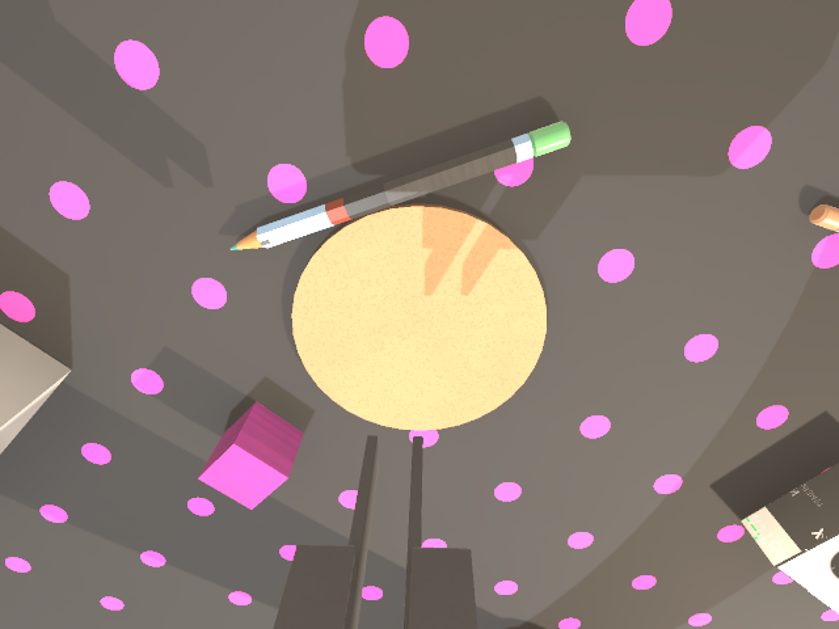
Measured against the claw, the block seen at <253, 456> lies left.
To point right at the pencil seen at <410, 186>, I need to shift 0.003 m right and 0.067 m up.
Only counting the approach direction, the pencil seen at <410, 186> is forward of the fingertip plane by 0.055 m.
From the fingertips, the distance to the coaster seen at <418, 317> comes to 0.060 m.
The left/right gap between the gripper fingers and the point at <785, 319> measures 0.156 m right.
